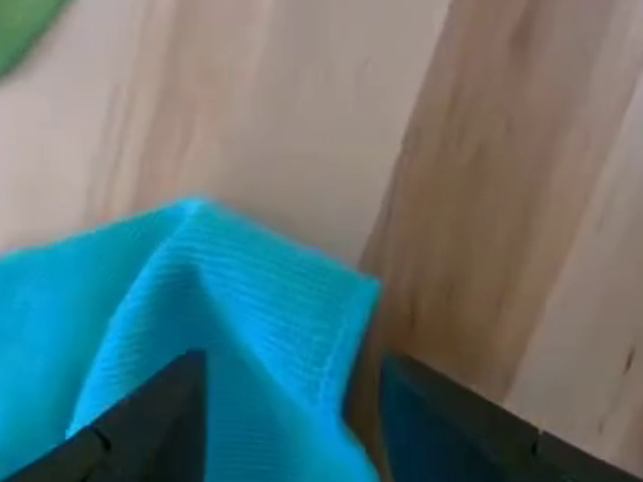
Operator: Can you tell how far the spot at pixel x=501, y=150 is from the camera, in centimeters? Round it.
Robot: About 15 centimeters.
Operator: Can you tell how far the spot at pixel x=482, y=96 is from the camera, in centimeters? Round it.
Robot: About 15 centimeters.
Operator: Can you tell how far the spot at pixel x=244, y=113 is from the camera, in centimeters? Round it.
Robot: About 16 centimeters.
